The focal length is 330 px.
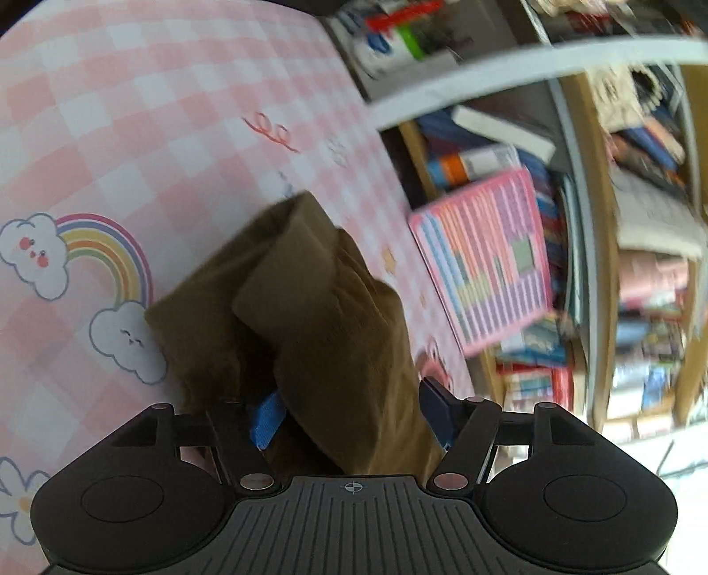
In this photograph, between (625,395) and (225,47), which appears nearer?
(225,47)

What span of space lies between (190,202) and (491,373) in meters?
0.693

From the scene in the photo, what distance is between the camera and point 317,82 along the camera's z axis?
311mm

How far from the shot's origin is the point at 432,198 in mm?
490

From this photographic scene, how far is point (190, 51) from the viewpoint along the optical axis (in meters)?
0.163

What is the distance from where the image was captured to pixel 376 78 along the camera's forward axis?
0.443 m

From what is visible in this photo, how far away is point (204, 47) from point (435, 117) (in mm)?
401

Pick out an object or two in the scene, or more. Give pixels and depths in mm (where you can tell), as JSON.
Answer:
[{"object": "pink checked worktop", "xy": [133, 133], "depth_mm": 132}, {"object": "brown garment", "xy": [319, 319]}]

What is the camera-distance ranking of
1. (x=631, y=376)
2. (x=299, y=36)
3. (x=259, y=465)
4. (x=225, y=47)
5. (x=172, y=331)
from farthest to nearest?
(x=631, y=376) > (x=299, y=36) > (x=225, y=47) > (x=172, y=331) > (x=259, y=465)

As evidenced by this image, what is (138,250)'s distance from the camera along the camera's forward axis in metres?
0.135

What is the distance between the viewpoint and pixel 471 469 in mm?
63

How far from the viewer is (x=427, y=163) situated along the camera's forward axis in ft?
1.551

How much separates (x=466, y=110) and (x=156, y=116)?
14.82 inches

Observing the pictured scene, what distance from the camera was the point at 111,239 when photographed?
122 millimetres

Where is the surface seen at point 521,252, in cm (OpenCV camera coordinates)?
(28.2, -8.8, 50.5)

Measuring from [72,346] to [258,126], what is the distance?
203 millimetres

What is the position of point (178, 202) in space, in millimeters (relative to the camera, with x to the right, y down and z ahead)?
(-98, -56, 158)

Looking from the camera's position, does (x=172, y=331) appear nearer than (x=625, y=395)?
Yes
